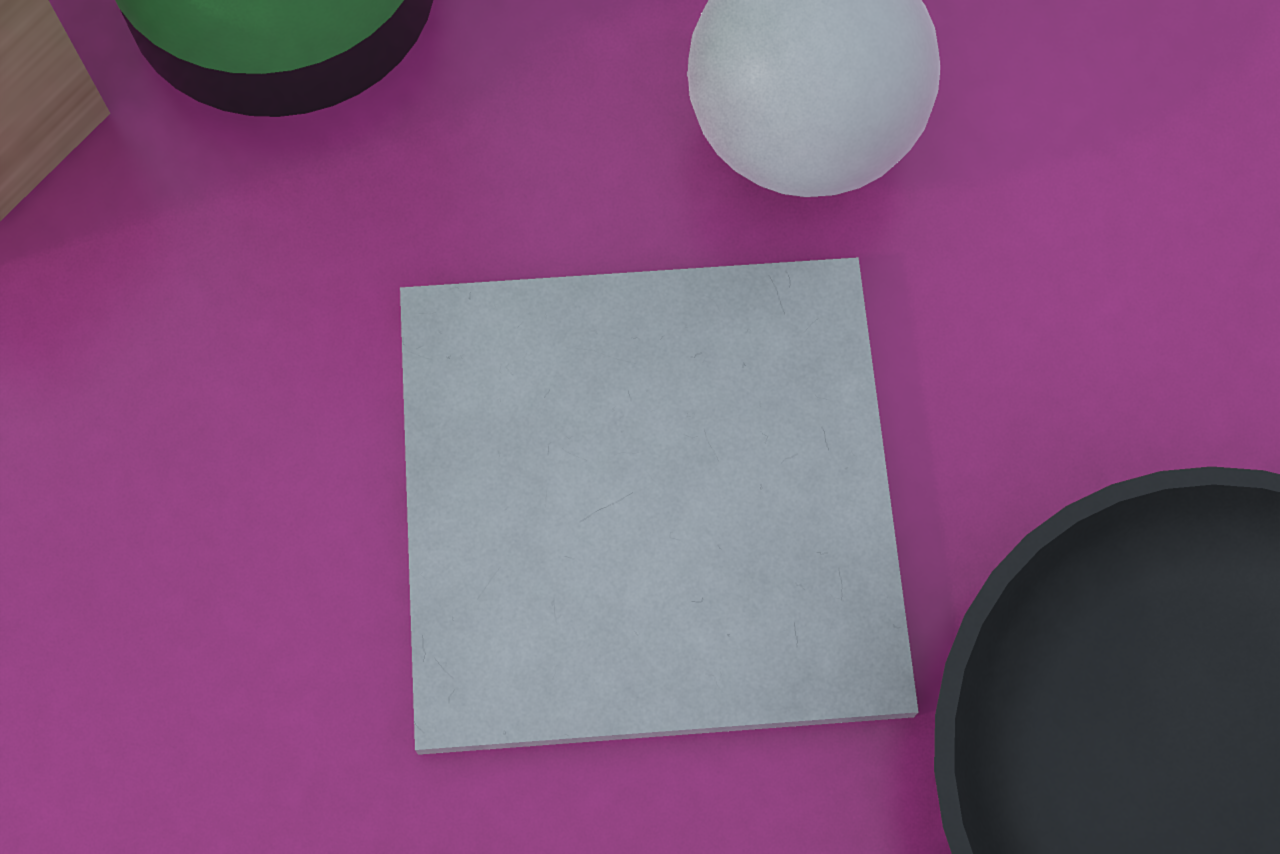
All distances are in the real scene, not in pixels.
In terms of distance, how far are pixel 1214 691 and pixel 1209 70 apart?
0.387ft

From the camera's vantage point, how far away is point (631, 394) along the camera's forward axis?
0.291m

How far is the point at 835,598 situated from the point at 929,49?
91 mm

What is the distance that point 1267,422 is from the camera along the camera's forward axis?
11.65 inches

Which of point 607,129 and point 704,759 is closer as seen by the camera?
point 704,759

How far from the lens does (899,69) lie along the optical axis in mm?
276

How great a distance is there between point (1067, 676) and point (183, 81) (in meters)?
0.185

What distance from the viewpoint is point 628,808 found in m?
0.273

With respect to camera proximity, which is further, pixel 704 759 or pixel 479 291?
pixel 479 291

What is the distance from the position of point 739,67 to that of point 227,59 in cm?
8.9

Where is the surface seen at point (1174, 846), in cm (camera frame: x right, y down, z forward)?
(8.3, 6.5, 26.7)

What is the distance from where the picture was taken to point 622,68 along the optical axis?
1.044 ft

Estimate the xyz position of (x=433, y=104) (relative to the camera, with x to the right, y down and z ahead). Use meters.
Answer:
(-0.038, -0.059, 0.315)

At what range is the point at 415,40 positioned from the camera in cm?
31.9

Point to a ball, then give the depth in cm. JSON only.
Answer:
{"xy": [813, 88], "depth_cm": 27.4}

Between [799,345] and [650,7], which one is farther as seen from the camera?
[650,7]

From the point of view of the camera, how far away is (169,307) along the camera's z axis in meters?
0.301

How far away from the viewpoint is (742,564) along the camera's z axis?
28.2 cm
